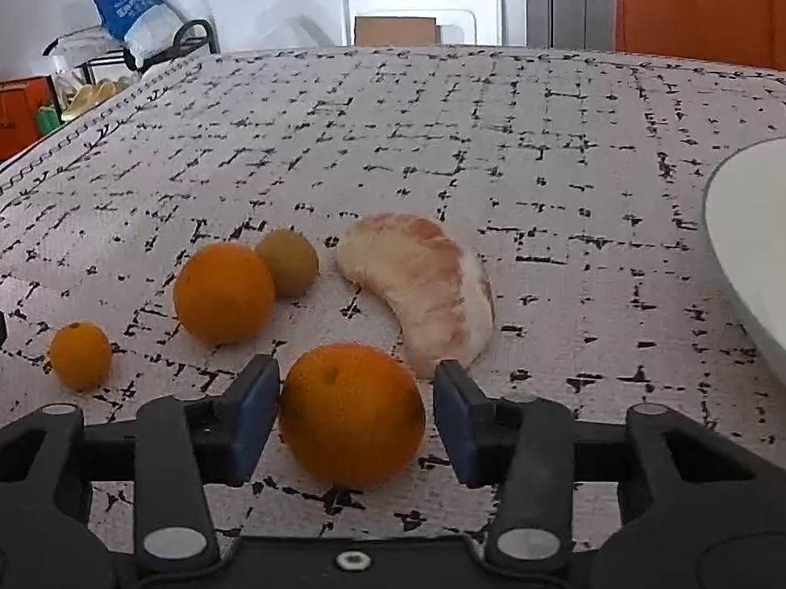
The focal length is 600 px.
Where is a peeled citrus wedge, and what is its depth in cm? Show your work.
Pixel: (430, 296)
Opposite edges: (390, 311), (471, 250)
Size in pixels = √((471 - 390)² + (311 - 250)²) = 101 px
True size ≈ 3.8 cm
Depth = focal length × true size / size in pixels = 600 × 3.8 / 101 = 22.6 cm
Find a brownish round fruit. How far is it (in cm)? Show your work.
Pixel: (287, 263)
Opposite edges: (275, 229), (306, 293)
Size in pixels = √((306 - 275)² + (293 - 229)²) = 71 px
True size ≈ 2.8 cm
Depth = focal length × true size / size in pixels = 600 × 2.8 / 71 = 23.7 cm
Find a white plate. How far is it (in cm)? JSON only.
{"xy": [764, 259], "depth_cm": 19.9}
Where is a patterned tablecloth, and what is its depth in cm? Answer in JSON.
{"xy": [498, 147], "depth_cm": 32.5}
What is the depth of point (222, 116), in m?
0.415
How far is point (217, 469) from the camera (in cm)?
8.9
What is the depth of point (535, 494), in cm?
6.7
